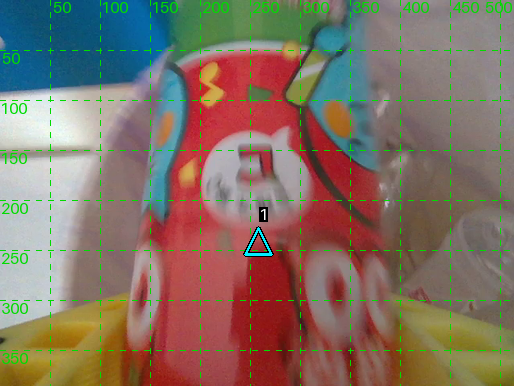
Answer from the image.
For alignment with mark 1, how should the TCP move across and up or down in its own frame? 0.1cm left, 3.6cm up.
